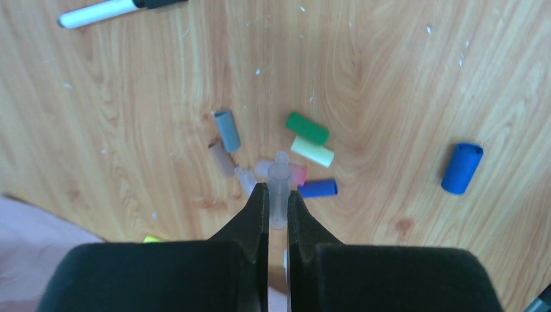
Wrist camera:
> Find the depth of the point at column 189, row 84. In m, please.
It's roughly 0.206 m from the lens.
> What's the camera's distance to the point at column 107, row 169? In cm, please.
Roughly 28.2 cm from the viewpoint.
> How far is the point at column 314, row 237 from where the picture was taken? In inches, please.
Roughly 3.3 in from the viewpoint.
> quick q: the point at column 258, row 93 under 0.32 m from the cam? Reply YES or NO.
YES
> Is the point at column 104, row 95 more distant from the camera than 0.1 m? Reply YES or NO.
YES
